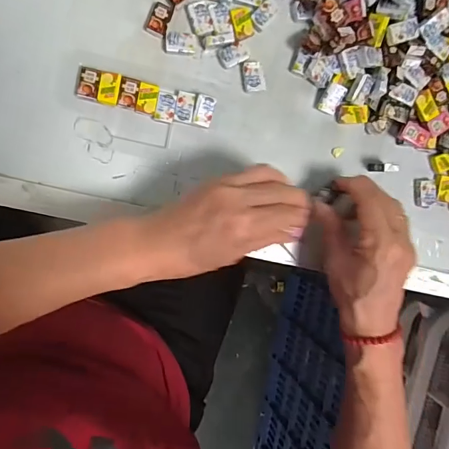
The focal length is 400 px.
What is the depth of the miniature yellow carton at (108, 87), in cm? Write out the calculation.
Edges: (111, 72), (105, 105)
Actual span: about 2.8 cm
Span in pixels = sqrt((111 - 105)^2 + (105 - 72)^2) = 34 px
Depth = focal length * actual span / span in pixels = 400 * 2.8 / 34 = 32.9 cm
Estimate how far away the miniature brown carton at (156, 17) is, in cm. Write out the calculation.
Edges: (164, 2), (152, 35)
Actual span: about 3.0 cm
Span in pixels = sqrt((164 - 152)^2 + (35 - 2)^2) = 35 px
Depth = focal length * actual span / span in pixels = 400 * 3.0 / 35 = 34.3 cm
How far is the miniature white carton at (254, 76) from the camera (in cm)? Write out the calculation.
Edges: (253, 60), (253, 93)
Actual span: about 2.9 cm
Span in pixels = 93 - 60 = 33 px
Depth = focal length * actual span / span in pixels = 400 * 2.9 / 33 = 35.2 cm
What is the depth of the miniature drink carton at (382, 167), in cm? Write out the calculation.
Edges: (365, 167), (399, 168)
Actual span: about 3.2 cm
Span in pixels = sqrt((399 - 365)^2 + (168 - 167)^2) = 34 px
Depth = focal length * actual span / span in pixels = 400 * 3.2 / 34 = 37.6 cm
